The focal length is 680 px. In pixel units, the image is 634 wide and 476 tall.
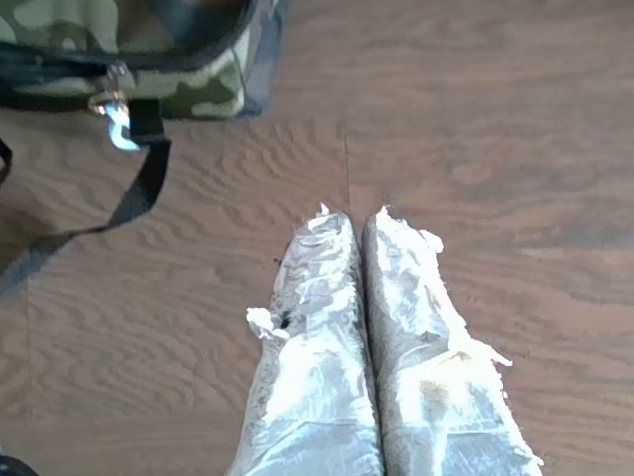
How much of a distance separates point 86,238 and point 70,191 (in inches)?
1.82

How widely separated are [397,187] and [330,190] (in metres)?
0.06

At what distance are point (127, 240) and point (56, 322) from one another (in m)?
0.10

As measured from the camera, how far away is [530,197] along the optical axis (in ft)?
2.00

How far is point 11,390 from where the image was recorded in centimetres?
60.6

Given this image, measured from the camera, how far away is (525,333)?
595 mm

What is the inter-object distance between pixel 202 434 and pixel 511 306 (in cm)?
29.6

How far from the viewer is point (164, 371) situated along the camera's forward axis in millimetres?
603

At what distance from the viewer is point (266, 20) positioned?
535mm

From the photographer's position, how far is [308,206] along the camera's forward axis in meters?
0.62

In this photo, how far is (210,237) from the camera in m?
0.62

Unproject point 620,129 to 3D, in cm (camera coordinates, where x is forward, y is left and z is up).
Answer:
(61.5, -26.9, 9.5)

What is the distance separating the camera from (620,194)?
1.993ft

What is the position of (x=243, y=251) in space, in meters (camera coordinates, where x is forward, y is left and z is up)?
(0.613, 0.066, -0.013)

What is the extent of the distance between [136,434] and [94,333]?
0.10 meters

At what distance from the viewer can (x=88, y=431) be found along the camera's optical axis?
59.9 centimetres

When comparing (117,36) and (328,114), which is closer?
(117,36)

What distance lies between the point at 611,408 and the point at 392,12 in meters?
0.40

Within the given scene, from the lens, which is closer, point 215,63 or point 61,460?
point 215,63

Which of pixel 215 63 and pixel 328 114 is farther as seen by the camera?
pixel 328 114

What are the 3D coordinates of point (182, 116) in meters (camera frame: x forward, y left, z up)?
(0.585, 0.115, 0.103)
